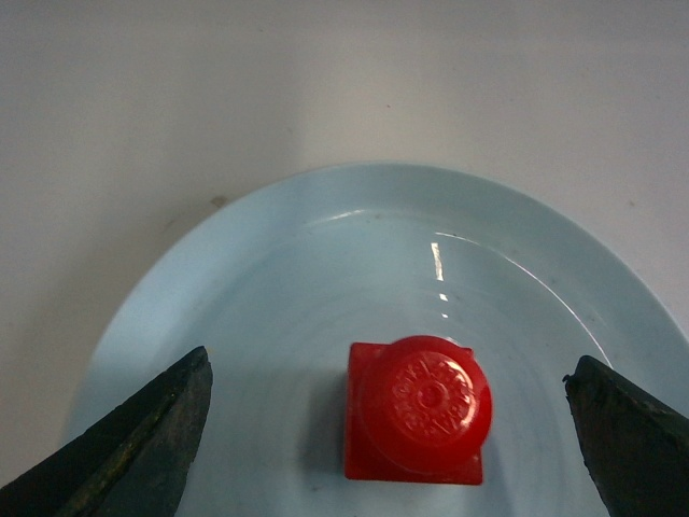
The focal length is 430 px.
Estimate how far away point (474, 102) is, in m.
0.198
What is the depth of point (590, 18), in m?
0.230
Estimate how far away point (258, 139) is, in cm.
18.3
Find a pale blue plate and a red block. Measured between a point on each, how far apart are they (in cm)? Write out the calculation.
Pale blue plate: pixel (270, 280), depth ≈ 15.0 cm
Red block: pixel (420, 409), depth ≈ 8.2 cm
Gap across the image ≈ 4.7 cm
Depth gap = 15.0 - 8.2 = 6.8 cm
Distance = √(gap across the image² + depth gap²) = √(4.7² + 6.8²) = 8.3 cm
